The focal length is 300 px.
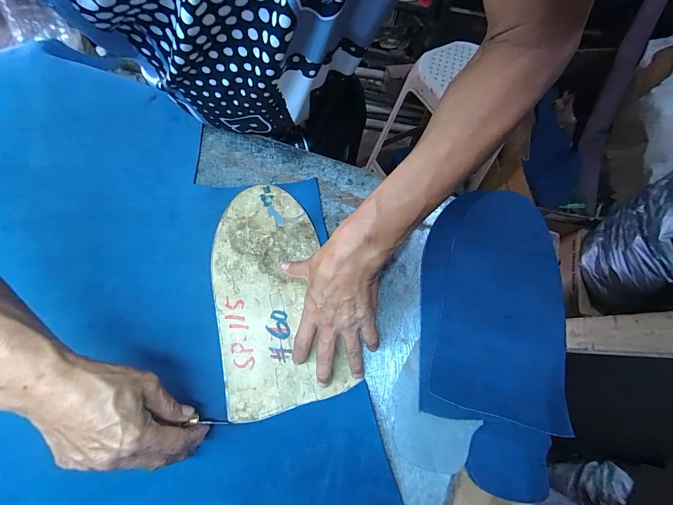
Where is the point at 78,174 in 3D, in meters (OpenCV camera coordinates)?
(-0.360, -0.108, 0.419)

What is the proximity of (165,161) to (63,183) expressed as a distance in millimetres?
136

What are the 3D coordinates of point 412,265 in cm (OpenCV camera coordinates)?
(10.1, 1.8, 40.0)

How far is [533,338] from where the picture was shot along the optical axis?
0.361 m

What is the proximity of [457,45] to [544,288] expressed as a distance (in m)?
0.920

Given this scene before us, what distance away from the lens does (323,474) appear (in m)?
0.329

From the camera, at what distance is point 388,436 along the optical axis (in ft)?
1.122

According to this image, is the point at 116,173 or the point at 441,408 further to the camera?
the point at 116,173

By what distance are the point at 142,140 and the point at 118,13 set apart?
240 mm

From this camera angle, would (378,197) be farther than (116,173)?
No

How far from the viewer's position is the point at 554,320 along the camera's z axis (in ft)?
1.197

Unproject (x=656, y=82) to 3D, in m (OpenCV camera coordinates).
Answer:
(1.186, -0.631, 1.114)

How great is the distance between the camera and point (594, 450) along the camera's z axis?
1.094 m

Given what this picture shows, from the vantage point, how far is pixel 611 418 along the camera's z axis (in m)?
1.075

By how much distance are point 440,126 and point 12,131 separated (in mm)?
561

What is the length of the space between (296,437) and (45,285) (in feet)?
1.159

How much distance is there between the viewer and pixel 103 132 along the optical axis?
0.434m

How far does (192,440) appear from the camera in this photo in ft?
0.958

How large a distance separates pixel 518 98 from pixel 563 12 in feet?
0.186

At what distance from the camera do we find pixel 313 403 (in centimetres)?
35.4

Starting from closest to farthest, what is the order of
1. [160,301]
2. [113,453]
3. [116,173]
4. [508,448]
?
[113,453], [508,448], [160,301], [116,173]

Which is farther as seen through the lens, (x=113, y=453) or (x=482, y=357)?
(x=482, y=357)

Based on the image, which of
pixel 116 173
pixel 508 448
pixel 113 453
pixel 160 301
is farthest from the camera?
pixel 116 173
